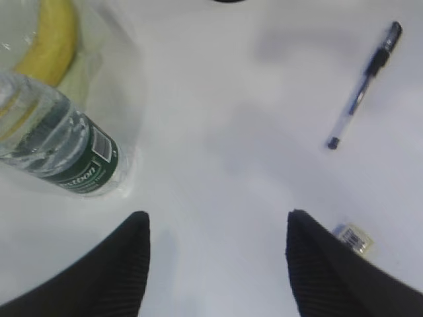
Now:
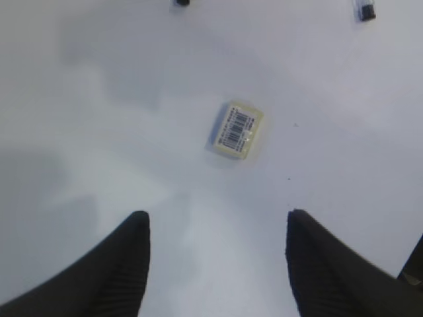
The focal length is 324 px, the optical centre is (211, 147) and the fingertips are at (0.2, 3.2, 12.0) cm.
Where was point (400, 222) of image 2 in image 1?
out of view
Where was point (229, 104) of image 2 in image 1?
[347, 225]
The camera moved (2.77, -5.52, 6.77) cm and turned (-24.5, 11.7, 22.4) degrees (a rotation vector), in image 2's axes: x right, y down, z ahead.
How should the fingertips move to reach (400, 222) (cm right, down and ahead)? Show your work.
Match in image 1: out of view, so can't triangulate
Depth by eye ≈ 21.9 cm
Right of the camera ≈ 12.6 cm
Down from the camera ≈ 5.0 cm
From the fingertips = (right, down, depth) − fingertips = (12.6, 5.0, 21.9) − (0.2, 3.2, 12.0) = (12.4, 1.8, 9.9) cm
Between the fingers? no
